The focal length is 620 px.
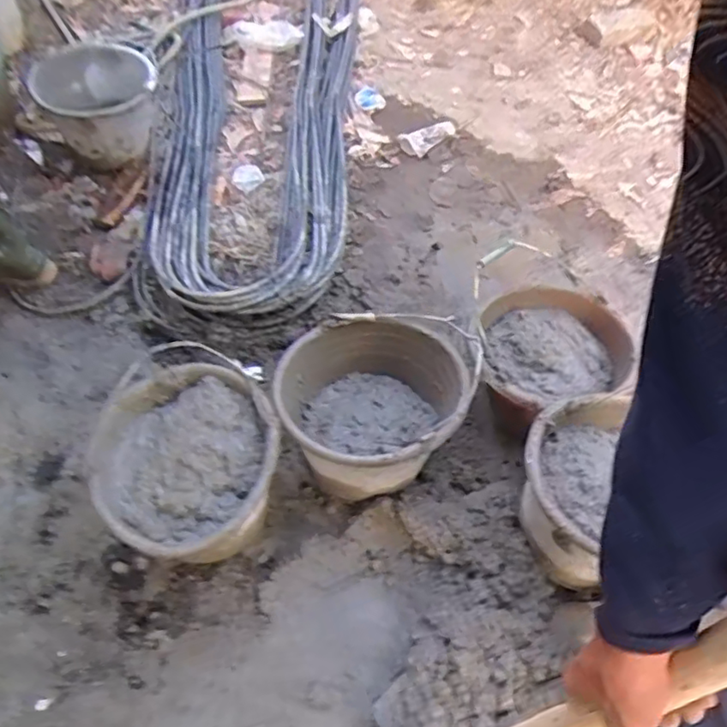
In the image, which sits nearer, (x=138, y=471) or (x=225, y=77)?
(x=138, y=471)

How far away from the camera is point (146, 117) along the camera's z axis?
1538mm

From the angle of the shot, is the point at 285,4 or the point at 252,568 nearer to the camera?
the point at 252,568

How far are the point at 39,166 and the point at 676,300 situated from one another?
5.291 feet

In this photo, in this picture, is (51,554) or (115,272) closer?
(51,554)

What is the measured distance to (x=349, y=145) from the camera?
1656 millimetres

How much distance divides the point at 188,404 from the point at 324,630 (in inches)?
15.58

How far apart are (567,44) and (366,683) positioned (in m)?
1.98

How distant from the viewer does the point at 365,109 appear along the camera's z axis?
1766 millimetres

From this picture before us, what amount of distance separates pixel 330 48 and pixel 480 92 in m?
0.49

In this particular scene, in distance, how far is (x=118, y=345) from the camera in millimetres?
1226

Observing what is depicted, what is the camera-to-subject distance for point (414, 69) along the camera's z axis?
1.91 meters

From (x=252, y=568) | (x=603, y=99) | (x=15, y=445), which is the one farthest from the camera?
(x=603, y=99)

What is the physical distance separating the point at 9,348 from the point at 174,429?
0.54 m

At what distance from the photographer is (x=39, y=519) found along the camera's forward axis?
1002 mm

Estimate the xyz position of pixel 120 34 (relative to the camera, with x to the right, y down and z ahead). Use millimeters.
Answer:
(-766, -1037, 1948)

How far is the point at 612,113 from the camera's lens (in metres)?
1.74

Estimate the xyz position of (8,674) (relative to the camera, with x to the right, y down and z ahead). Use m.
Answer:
(-0.511, 0.447, 0.888)

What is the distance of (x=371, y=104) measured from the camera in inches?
70.18

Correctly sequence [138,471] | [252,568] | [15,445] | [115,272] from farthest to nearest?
[115,272]
[15,445]
[252,568]
[138,471]

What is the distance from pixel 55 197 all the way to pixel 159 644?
108.2cm

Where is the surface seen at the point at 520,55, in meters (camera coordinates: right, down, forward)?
(0.502, -0.984, 1.972)

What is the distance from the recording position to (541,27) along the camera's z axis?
2.07 metres
